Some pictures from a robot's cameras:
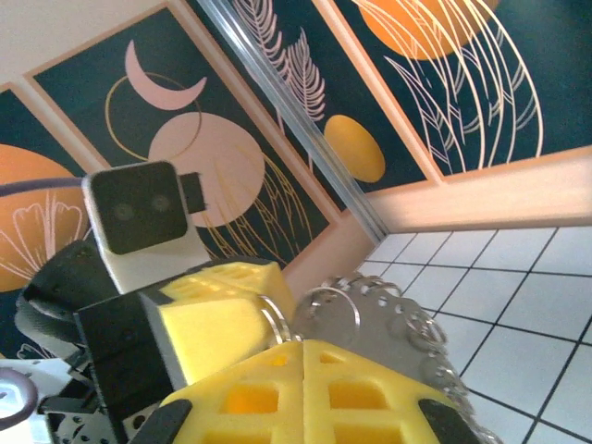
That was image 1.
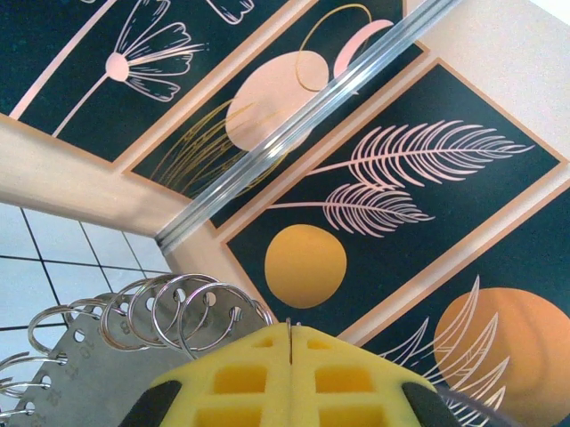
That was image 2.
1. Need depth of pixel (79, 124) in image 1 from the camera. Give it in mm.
701mm
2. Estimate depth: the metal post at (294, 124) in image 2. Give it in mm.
793mm
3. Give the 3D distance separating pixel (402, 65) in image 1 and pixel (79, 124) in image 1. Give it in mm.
607mm
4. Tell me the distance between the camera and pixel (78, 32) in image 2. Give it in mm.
406mm
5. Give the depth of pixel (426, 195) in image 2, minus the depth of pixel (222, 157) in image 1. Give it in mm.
-119mm
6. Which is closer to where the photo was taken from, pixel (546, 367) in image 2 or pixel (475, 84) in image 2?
pixel (546, 367) in image 2
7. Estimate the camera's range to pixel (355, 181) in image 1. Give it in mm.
913mm
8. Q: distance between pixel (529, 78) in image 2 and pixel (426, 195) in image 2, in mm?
299mm
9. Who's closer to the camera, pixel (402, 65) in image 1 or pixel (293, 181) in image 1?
pixel (402, 65) in image 1
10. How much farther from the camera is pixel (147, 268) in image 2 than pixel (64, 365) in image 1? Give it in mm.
384mm
